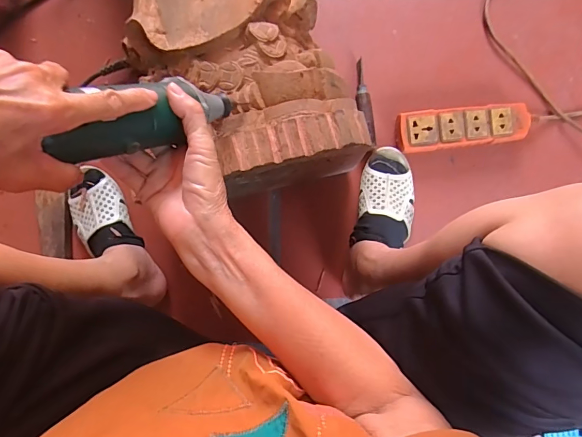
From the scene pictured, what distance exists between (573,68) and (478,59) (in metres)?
0.166

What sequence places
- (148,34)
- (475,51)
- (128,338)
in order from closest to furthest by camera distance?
1. (128,338)
2. (148,34)
3. (475,51)

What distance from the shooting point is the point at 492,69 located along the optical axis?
0.642 meters

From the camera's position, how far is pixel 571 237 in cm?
22.8

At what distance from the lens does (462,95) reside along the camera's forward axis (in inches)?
24.84

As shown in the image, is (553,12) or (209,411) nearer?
(209,411)

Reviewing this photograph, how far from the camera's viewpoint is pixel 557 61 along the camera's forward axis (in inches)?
25.71

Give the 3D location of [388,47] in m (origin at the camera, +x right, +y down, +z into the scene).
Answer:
(0.160, -0.280, 0.651)

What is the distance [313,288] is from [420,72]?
1.289ft

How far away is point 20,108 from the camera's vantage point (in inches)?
8.62

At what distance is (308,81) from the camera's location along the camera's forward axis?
454 millimetres

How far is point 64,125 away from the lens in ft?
0.797

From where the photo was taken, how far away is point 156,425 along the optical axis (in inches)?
11.39

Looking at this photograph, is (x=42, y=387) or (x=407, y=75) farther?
(x=407, y=75)

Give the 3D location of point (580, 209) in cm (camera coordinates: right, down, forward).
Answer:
(17.2, -0.5, 23.5)

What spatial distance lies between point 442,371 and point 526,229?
116mm

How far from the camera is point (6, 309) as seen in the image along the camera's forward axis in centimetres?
30.9

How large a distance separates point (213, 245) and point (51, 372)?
0.170 meters

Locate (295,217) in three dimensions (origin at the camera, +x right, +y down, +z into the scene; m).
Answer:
(0.008, -0.001, 0.662)

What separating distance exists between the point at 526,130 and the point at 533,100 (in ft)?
0.219

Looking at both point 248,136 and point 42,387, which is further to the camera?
point 248,136

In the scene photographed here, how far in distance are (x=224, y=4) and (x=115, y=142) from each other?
10.10 inches

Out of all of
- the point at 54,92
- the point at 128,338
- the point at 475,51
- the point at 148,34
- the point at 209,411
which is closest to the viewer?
the point at 54,92
